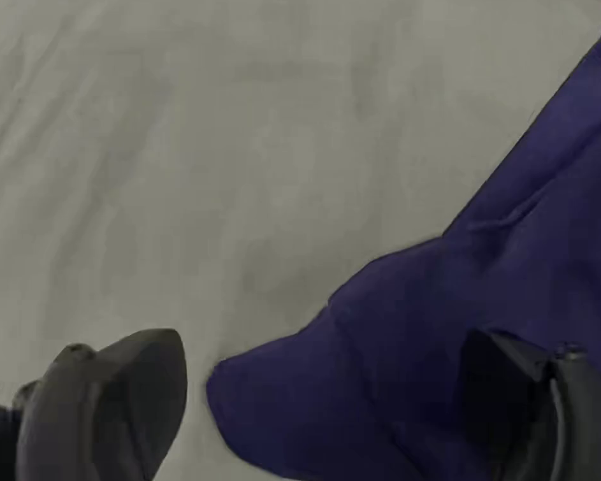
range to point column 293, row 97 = 171 millimeters
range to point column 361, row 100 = 170 millimeters
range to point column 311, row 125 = 167 millimeters
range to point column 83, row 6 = 197 millimeters
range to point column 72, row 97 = 178 millimeters
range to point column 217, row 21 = 185 millimeters
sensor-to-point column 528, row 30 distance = 181 millimeters
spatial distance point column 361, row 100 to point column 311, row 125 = 30 millimeters
